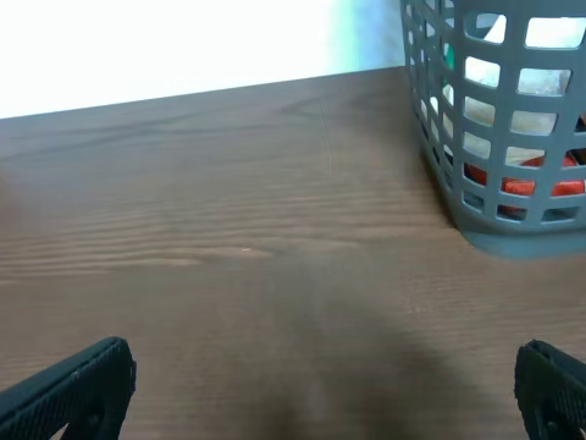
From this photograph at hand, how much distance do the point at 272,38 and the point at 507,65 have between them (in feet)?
1.42

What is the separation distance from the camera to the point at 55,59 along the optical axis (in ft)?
1.90

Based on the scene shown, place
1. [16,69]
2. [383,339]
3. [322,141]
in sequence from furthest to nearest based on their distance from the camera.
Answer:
[16,69]
[322,141]
[383,339]

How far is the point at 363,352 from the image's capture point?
9.66 inches

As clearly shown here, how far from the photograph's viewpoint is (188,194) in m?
0.41

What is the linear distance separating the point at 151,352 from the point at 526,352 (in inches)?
9.69

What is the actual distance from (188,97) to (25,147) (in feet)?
0.74

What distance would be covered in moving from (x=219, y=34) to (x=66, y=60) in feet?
0.73

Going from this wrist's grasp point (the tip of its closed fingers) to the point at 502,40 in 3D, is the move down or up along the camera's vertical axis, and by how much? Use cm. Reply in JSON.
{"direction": "up", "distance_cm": 11.7}

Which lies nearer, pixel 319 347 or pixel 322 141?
pixel 319 347

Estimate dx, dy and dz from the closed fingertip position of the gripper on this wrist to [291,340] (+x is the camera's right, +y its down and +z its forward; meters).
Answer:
(-0.007, 0.045, 0.167)

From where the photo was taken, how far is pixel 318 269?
0.30 meters

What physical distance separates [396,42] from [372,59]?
39mm

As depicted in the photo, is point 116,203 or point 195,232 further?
point 116,203

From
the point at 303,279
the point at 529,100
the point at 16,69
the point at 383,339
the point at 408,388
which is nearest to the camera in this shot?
the point at 529,100

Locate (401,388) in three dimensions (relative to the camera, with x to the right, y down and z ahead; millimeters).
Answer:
(63, 97, 225)

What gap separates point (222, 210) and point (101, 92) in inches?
14.38

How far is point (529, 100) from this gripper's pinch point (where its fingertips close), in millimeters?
168

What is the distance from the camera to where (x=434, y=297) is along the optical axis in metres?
0.27

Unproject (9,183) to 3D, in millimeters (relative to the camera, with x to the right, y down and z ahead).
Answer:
(-330, -42, 484)

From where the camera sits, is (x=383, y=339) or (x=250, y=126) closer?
(x=383, y=339)

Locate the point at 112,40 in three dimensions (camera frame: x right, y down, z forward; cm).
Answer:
(-24.5, -24.5, 55.9)

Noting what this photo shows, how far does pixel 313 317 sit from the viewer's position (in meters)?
0.27

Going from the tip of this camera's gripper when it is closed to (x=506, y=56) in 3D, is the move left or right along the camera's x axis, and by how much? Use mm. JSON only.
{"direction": "right", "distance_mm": 93}

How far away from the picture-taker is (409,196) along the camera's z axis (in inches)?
13.77

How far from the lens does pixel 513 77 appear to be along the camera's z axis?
181mm

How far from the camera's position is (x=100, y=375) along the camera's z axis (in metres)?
0.09
